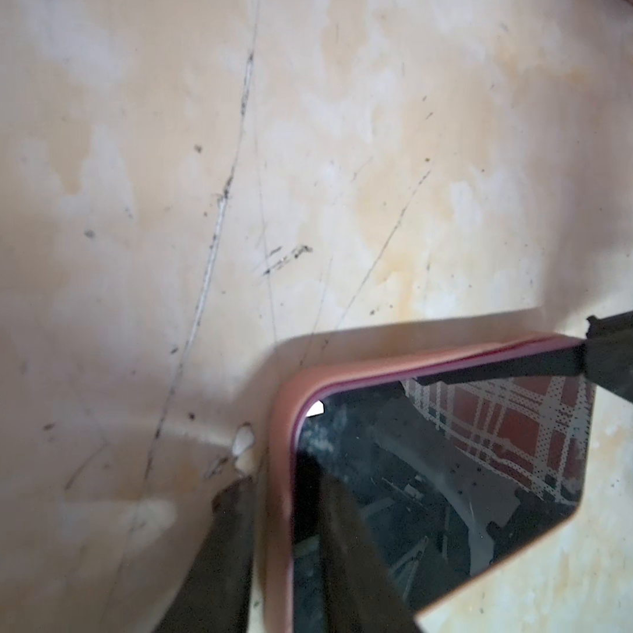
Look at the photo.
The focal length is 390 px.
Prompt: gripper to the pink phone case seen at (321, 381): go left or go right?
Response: right

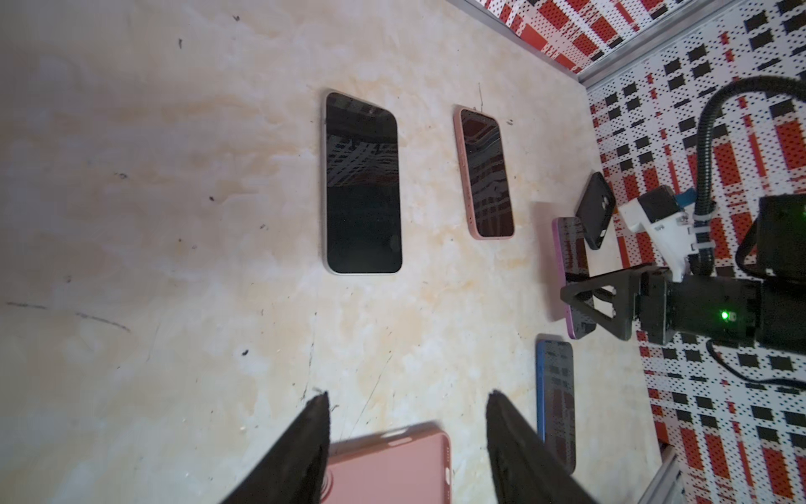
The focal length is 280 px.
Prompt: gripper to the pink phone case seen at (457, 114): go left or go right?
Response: right

